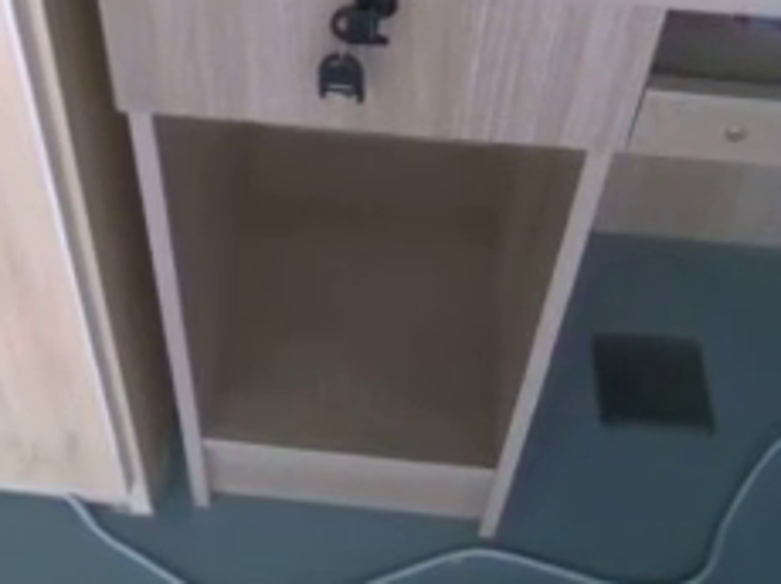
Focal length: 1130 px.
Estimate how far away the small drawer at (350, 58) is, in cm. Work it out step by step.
Physical size ≈ 29.2 cm
Opposite edges: (108, 40), (643, 81)
Apparent size = √((643 - 108)² + (81 - 40)²) = 537 px
Distance from the camera = focal length × physical size / apparent size = 1130 × 29.2 / 537 = 61.4 cm
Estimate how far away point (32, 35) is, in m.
0.612
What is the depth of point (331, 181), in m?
1.171
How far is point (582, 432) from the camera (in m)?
1.145
